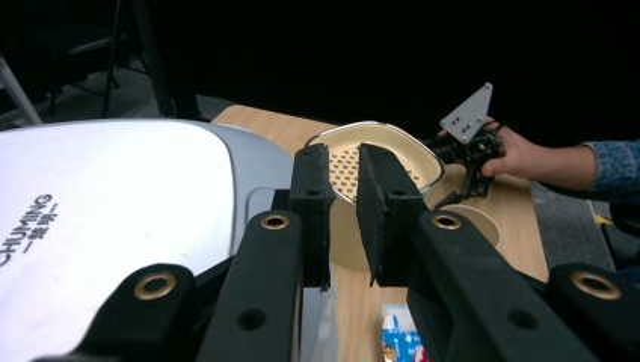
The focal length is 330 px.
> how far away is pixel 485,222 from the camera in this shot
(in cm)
39 centimetres.
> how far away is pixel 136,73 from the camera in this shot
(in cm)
225 centimetres.
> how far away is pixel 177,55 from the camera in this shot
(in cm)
142 centimetres.
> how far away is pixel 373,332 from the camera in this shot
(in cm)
36 centimetres.
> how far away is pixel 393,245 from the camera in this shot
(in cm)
9 centimetres.
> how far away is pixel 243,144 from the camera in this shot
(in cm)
19 centimetres.
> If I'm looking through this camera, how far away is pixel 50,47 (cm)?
153 centimetres.
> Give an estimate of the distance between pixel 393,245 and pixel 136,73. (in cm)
263 centimetres.
